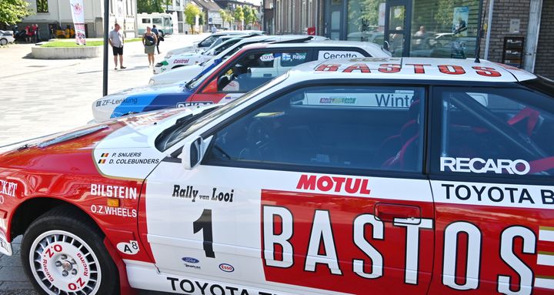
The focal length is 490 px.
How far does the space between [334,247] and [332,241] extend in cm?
3

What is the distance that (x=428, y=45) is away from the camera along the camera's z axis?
12.2 m

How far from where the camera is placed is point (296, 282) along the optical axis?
2678mm

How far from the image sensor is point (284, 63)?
20.3 ft

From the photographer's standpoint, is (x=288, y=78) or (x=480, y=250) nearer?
(x=480, y=250)

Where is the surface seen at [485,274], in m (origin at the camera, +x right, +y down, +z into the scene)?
(1.03, 0.62, 2.39)

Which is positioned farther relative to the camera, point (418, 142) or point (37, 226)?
point (37, 226)

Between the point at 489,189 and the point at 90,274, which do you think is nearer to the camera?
the point at 489,189

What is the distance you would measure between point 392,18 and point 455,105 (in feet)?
37.7

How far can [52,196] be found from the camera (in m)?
3.01

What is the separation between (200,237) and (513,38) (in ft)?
28.8

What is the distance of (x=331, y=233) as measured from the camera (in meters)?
2.55

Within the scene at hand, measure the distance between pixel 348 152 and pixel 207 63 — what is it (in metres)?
7.13

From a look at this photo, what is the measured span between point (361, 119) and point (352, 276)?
1140 millimetres

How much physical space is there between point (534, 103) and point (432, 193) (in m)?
0.76

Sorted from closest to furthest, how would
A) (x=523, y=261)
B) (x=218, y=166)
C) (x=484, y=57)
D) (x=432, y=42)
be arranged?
(x=523, y=261), (x=218, y=166), (x=484, y=57), (x=432, y=42)

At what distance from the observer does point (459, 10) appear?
11.1m

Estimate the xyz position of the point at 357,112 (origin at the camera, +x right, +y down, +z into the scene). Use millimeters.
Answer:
(562, -247, 3398)

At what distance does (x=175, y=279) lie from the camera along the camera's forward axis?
292 cm

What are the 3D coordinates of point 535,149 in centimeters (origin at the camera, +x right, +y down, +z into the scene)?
(138, 1, 259)

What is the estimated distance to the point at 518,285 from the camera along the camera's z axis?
2365 mm

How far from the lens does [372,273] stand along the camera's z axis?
2.54 meters

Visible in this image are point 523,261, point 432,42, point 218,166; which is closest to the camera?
point 523,261
